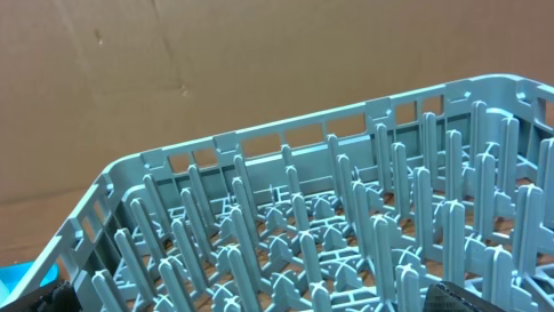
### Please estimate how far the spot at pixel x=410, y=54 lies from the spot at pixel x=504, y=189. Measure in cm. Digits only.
25.3

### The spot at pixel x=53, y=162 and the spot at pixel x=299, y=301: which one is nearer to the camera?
spot at pixel x=299, y=301

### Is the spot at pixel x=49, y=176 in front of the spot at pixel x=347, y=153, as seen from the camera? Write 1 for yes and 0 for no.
0

